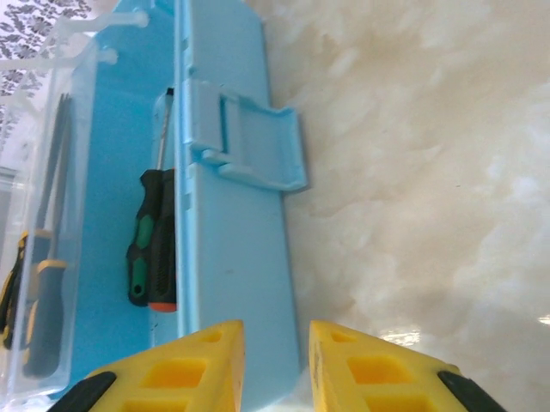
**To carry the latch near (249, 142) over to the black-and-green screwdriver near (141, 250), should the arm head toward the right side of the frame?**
No

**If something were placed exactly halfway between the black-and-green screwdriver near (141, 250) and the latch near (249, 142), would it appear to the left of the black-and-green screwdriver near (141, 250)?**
No

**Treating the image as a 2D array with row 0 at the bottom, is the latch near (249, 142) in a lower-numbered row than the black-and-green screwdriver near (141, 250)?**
No

